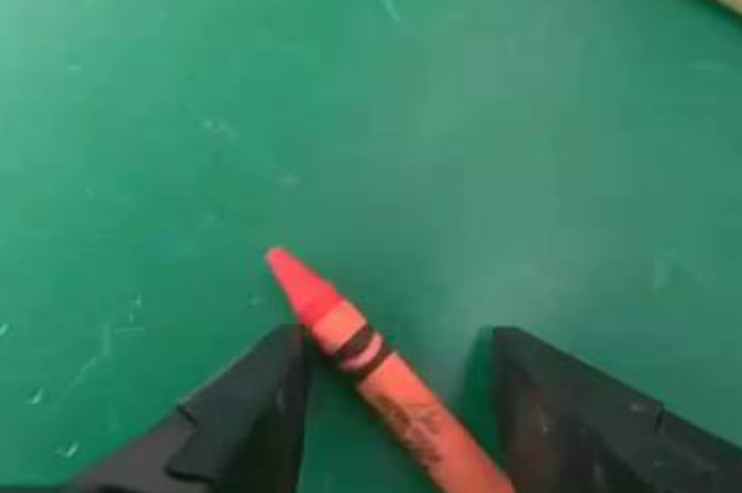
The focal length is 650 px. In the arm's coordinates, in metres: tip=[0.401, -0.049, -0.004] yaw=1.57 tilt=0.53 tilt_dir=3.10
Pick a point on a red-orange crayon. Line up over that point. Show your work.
Red-orange crayon: at (384, 400)
Going straight down, the gripper lands at: (401, 354)
Error right in the image ≈ -0.003 m
Error up in the image ≈ -0.007 m
Image right, in the arm's axes = (cos(yaw), sin(yaw)) = (cos(1.57), sin(1.57)) = (0.001, 1.000)
Image up, in the arm's axes = (-sin(yaw), cos(yaw)) = (-1.000, 0.001)
Move = error right × image right + error up × image up = -0.003 × (0.001, 1.000) + (-0.007) × (-1.000, 0.001) = (0.007, -0.003) m
Target = tip + move = (0.401, -0.049) + (0.007, -0.003) = (0.408, -0.052) m
Distance to move = √(0.007² + (-0.003)²) = 0.008 m
Lined up before the move (within 0.02 m)? 0.008 < 0.02, so yes
